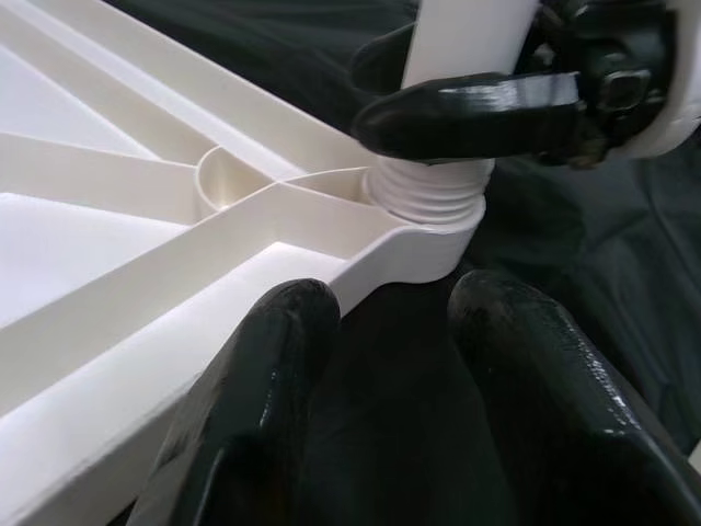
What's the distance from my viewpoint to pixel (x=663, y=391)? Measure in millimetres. Depth: 180 mm.
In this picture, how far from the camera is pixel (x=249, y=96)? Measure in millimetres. I'd say 225 mm.
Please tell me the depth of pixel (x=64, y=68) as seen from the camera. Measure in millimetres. Roughly 251 mm.
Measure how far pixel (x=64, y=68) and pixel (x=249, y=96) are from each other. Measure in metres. roughly 0.118 m
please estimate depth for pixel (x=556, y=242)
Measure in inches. The depth is 9.1 in.
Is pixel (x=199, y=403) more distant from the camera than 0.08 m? No.
